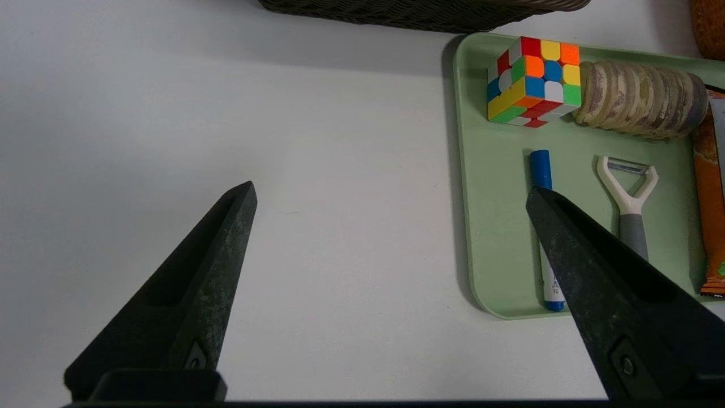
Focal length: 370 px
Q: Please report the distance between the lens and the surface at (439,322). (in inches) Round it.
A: 12
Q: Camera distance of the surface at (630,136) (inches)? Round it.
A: 15
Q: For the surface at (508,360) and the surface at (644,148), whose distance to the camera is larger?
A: surface at (644,148)
